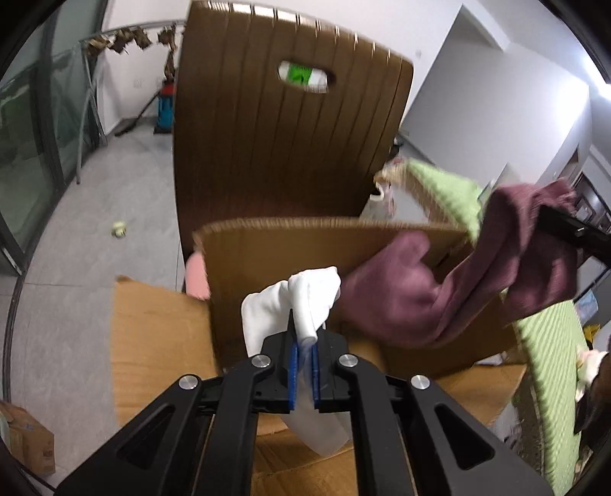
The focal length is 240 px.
The camera is separated from the spot at pixel x=243, y=271 by 18.1 cm.
The camera is separated from the spot at pixel x=441, y=147 by 277.6 cm.
The camera is separated from the spot at pixel x=491, y=148 by 202.9 cm.
